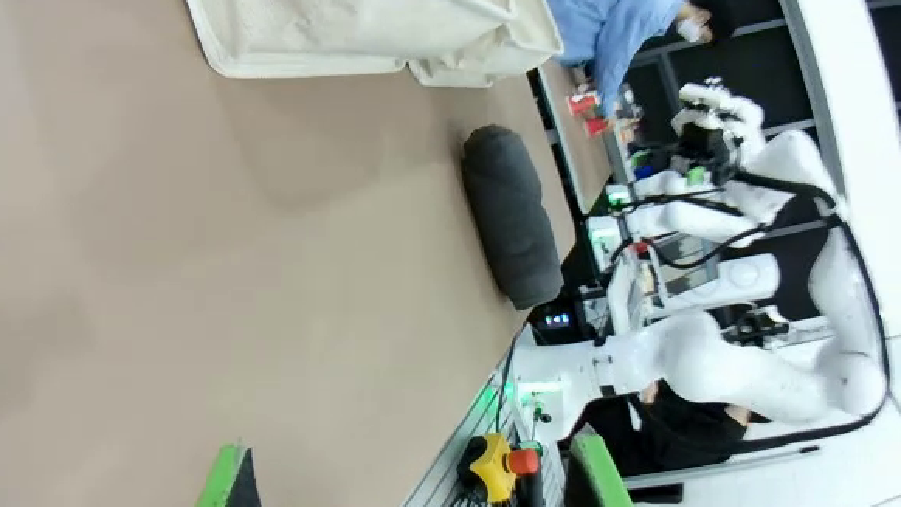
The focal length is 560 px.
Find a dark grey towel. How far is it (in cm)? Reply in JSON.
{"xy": [514, 214], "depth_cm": 60.8}
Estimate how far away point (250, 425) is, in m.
0.290
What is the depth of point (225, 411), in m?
0.278
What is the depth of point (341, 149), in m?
0.424
